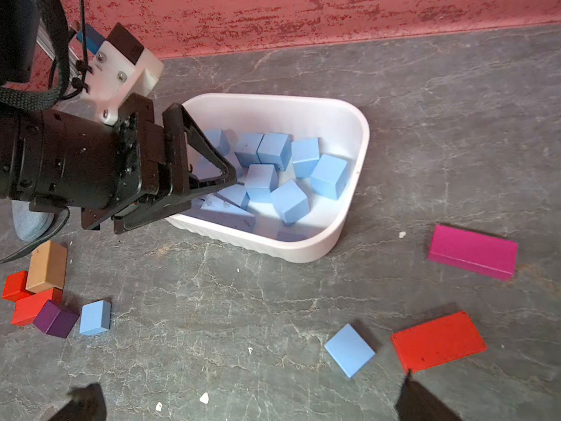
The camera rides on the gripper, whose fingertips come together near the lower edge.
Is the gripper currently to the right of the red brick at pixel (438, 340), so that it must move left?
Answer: Nope.
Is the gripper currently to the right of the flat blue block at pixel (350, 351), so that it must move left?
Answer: Nope.
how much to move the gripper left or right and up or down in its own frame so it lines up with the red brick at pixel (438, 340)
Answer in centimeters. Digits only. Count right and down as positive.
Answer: (14.8, 8.9)
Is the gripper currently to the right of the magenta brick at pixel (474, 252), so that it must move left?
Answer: Nope.
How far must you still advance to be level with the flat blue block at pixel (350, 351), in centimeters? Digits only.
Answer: 12.3
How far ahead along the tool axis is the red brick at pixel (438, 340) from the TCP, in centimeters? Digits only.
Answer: 11.5
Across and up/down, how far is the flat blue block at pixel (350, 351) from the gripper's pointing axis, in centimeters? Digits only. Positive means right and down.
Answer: (8.4, 10.8)
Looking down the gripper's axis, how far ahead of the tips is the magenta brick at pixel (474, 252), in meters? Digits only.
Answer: 0.161
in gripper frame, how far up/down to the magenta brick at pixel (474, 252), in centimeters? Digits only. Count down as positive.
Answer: 4.1
